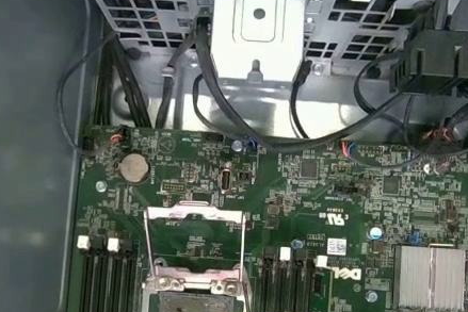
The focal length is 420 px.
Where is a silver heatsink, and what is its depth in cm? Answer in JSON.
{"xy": [429, 272], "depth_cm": 28.2}
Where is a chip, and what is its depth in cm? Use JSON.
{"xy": [391, 183], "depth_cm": 29.7}
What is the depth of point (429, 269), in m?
0.28
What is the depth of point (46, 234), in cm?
26.1
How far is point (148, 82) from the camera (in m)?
0.32
